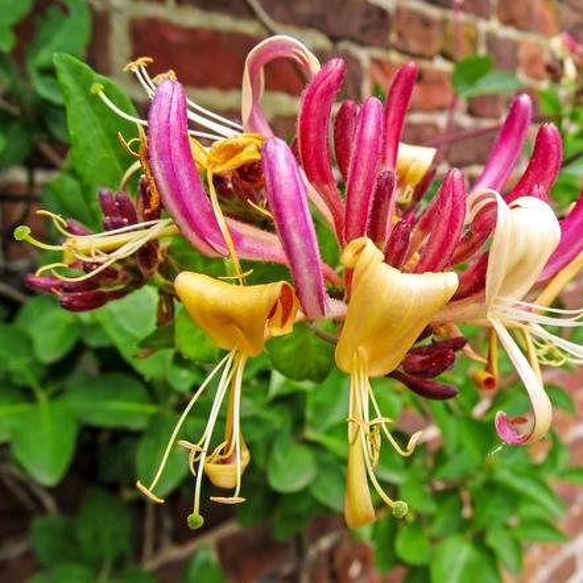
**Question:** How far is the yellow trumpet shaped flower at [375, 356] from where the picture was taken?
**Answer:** Its depth is about 13.9cm.

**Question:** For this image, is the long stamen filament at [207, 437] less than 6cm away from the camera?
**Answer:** No.

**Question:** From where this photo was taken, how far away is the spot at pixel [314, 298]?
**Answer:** 13.7cm or so.

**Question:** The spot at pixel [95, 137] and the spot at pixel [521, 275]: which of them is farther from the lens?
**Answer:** The spot at pixel [95, 137] is further.

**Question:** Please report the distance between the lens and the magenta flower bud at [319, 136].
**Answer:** Depth: 15.1cm.

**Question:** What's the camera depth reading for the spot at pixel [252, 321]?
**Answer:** Estimated at 13.7cm.

